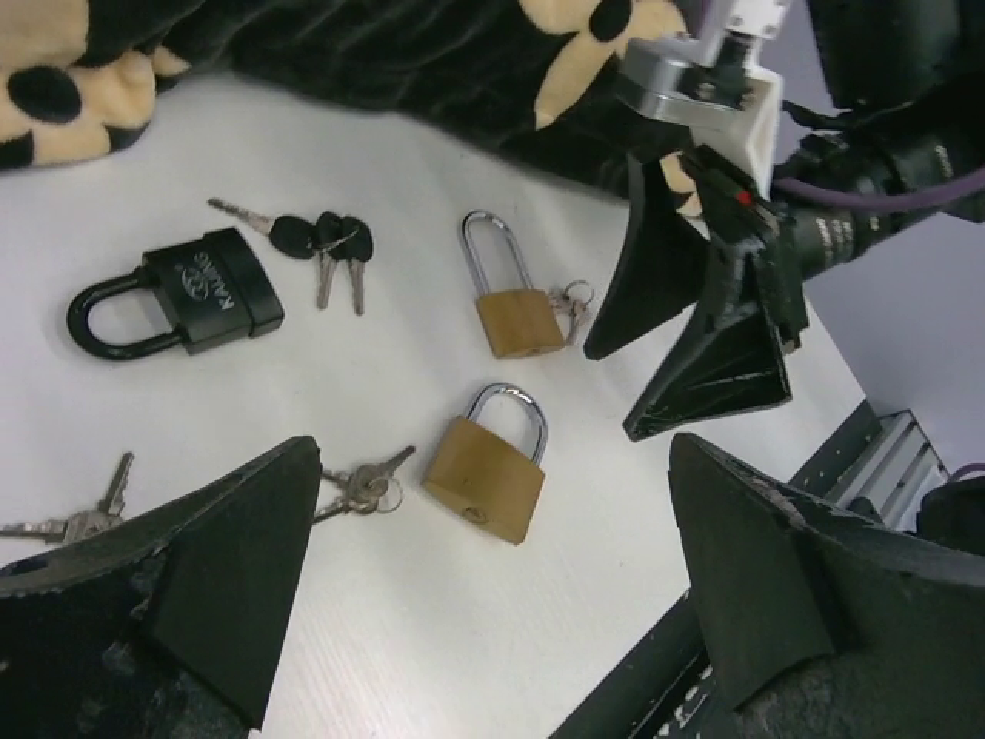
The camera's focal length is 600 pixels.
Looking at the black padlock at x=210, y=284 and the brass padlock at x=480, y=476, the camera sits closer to the black padlock.
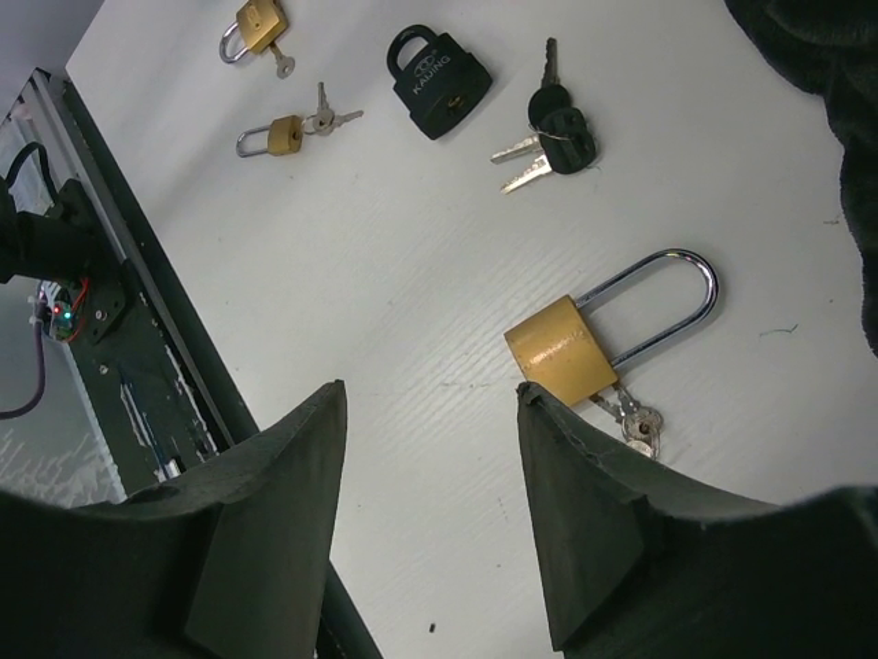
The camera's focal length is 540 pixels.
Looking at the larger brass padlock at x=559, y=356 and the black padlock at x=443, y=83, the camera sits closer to the larger brass padlock.
